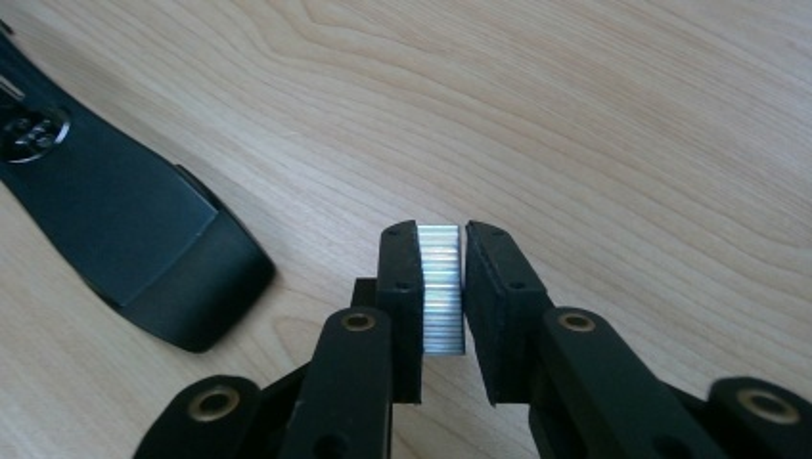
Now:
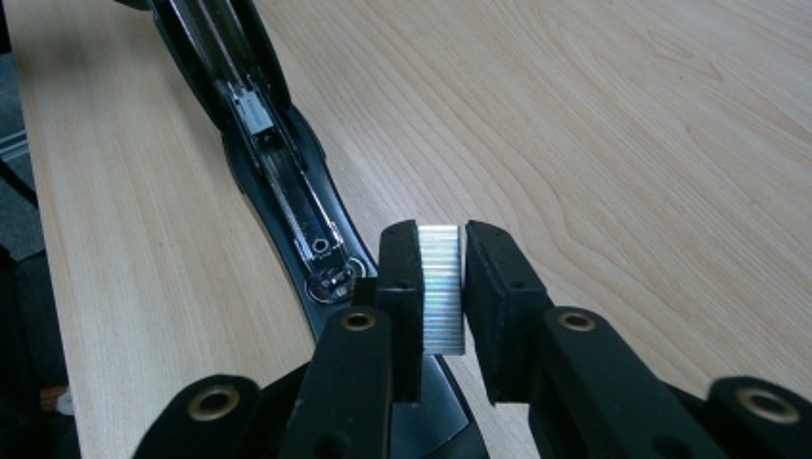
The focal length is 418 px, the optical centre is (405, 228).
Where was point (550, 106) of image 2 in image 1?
out of view
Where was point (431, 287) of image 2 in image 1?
moved
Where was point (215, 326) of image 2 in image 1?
out of view
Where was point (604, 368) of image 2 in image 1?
on the gripper
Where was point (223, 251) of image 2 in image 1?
out of view
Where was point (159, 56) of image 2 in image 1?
out of view
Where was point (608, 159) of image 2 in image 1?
out of view
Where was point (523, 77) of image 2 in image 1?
out of view
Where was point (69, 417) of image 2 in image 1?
out of view
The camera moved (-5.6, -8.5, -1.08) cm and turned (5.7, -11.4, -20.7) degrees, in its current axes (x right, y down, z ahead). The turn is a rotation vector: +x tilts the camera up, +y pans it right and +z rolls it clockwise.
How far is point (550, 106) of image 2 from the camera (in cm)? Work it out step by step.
Same point in image 1: out of view, so can't triangulate
Depth ≈ 26.6 cm
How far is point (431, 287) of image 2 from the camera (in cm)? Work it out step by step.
Same point in image 1: it moved, so can't triangulate
Depth ≈ 9.9 cm
